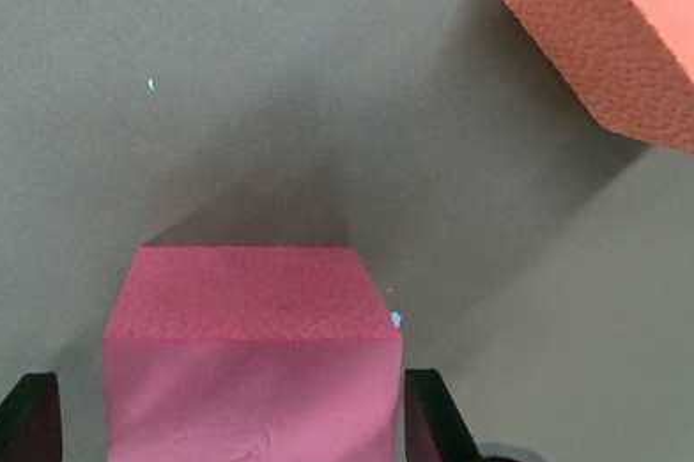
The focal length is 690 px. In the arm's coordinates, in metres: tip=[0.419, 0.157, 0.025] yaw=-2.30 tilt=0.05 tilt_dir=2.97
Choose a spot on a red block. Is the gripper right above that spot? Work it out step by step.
Red block: at (246, 423)
Where the gripper would land: (231, 391)
Error right in the picture: about 0.004 m
Error up in the picture: about 0.010 m (measured in the arm's xy plane; from this camera angle, the point appears below the landing spot)
Picture right, in the arm's axes = (cos(yaw), sin(yaw)) = (cos(-2.30), sin(-2.30)) = (-0.666, -0.746)
Picture up, in the arm's axes = (-sin(yaw), cos(yaw)) = (0.746, -0.666)
Move = error right * picture right + error up * picture up = 0.004 * (-0.666, -0.746) + 0.010 * (0.746, -0.666) = (0.005, -0.010) m
Target = tip + move = (0.419, 0.157) + (0.005, -0.010) = (0.424, 0.147) m
Length of the move = sqrt(0.005^2 + (-0.010)^2) = 0.011 m
Lined up (within 0.02 m)? 0.011 < 0.02, so yes
